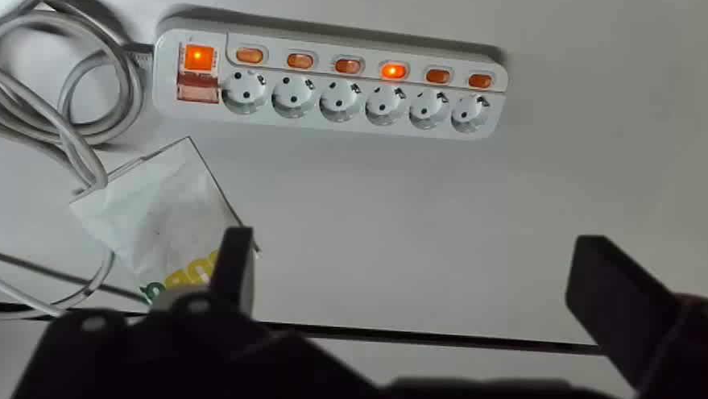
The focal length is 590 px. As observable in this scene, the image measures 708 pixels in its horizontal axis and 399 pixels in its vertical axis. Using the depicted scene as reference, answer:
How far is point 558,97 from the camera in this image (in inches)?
24.29

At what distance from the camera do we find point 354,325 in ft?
2.333

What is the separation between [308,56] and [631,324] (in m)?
0.389

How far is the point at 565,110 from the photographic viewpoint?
2.060ft

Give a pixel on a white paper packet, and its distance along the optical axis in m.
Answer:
(153,215), 0.548 m

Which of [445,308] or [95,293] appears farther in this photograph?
[445,308]

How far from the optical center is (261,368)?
89 mm

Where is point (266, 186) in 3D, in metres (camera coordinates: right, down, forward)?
(-0.087, -0.013, 0.577)

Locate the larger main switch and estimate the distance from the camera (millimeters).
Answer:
(200,58), 462 millimeters

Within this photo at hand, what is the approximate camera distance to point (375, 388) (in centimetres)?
8.7

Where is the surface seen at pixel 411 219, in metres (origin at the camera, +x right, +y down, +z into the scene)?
(0.061, 0.022, 0.650)

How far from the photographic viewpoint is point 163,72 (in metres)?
0.454

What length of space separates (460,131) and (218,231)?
0.834 feet

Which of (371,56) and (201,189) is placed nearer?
(371,56)

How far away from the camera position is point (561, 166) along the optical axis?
26.17 inches

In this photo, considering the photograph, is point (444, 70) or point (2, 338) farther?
point (2, 338)

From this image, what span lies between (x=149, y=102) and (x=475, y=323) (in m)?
0.486

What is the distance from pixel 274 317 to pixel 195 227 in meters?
0.159

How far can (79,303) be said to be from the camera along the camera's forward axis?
58.4 centimetres
